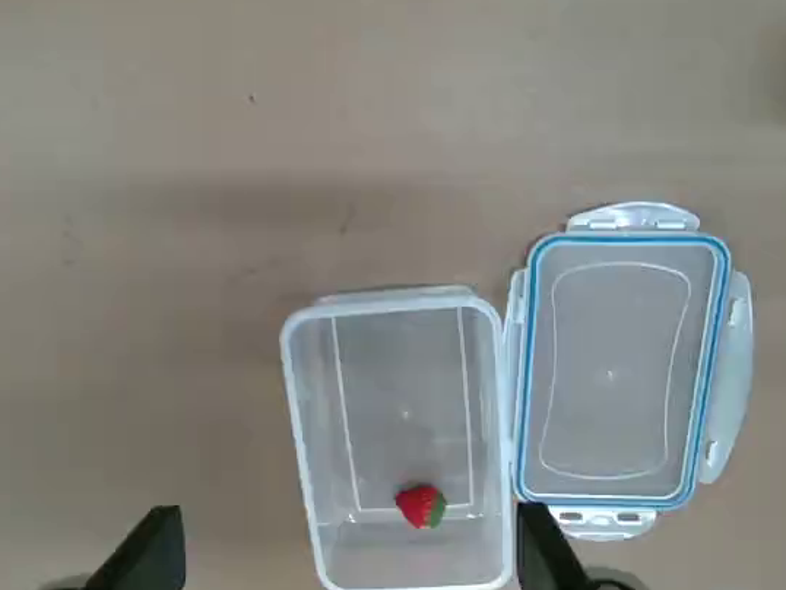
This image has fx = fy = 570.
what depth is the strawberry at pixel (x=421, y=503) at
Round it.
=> 42 centimetres.
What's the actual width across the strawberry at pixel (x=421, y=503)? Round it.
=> 3 centimetres.
